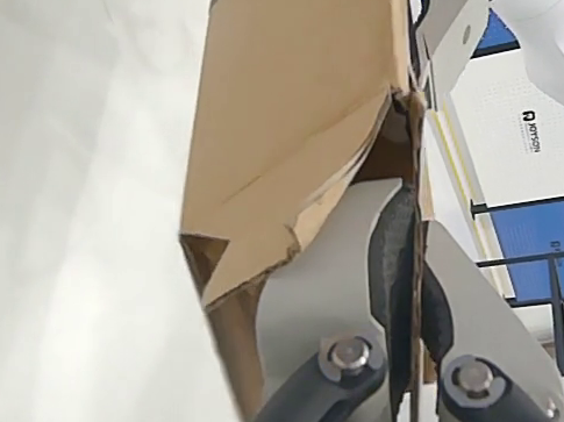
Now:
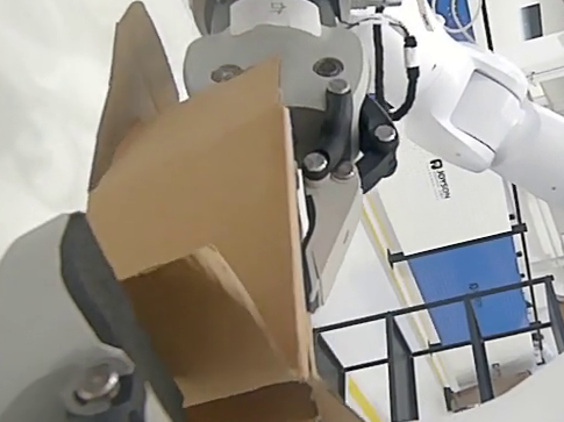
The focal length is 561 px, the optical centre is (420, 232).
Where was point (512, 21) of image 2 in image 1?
out of view
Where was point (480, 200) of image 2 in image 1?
out of view
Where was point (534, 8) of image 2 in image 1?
out of view
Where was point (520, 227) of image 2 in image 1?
out of view
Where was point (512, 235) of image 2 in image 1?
out of view
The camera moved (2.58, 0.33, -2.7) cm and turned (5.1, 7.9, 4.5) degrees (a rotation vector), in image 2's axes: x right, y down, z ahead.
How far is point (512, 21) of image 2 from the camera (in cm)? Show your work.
In image 1: out of view, so can't triangulate
Depth ≈ 636.0 cm
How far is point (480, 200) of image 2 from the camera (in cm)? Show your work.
In image 1: out of view, so can't triangulate
Depth ≈ 397.8 cm
